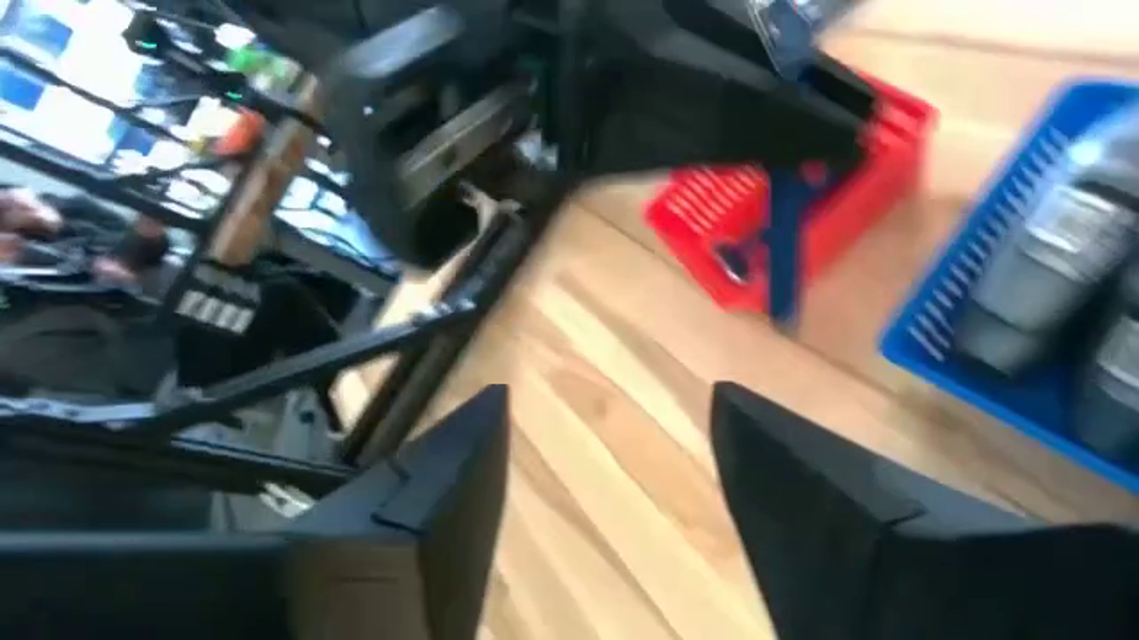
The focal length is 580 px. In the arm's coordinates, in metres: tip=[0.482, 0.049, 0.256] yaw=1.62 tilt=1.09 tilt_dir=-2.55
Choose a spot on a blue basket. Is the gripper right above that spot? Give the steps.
Blue basket: at (1025, 400)
Where the gripper would land: (975, 546)
Error right in the image ≈ 0.041 m
Error up in the image ≈ 0.057 m
Image right, in the arm's axes = (cos(yaw), sin(yaw)) = (cos(1.62), sin(1.62)) = (-0.049, 0.999)
Image up, in the arm's axes = (-sin(yaw), cos(yaw)) = (-0.999, -0.049)
Move = error right * image right + error up * image up = 0.041 * (-0.049, 0.999) + 0.057 * (-0.999, -0.049) = (-0.059, 0.038) m
New position = tip + move = (0.482, 0.049) + (-0.059, 0.038) = (0.423, 0.087) m
Length of the move = sqrt((-0.059)^2 + 0.038^2) = 0.070 m
Lined up (within 0.02 m)? 0.070 >= 0.02, so no
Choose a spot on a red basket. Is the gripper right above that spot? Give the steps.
Red basket: at (709, 205)
Where the gripper would land: (975, 546)
Error right in the image ≈ -0.092 m
Error up in the image ≈ 0.239 m
Image right, in the arm's axes = (cos(yaw), sin(yaw)) = (cos(1.62), sin(1.62)) = (-0.049, 0.999)
Image up, in the arm's axes = (-sin(yaw), cos(yaw)) = (-0.999, -0.049)
Move = error right * image right + error up * image up = -0.092 * (-0.049, 0.999) + 0.239 * (-0.999, -0.049) = (-0.234, -0.104) m
New position = tip + move = (0.482, 0.049) + (-0.234, -0.104) = (0.248, -0.055) m
Length of the move = sqrt((-0.234)^2 + (-0.104)^2) = 0.256 m
Lined up (within 0.02 m)? 0.256 >= 0.02, so no
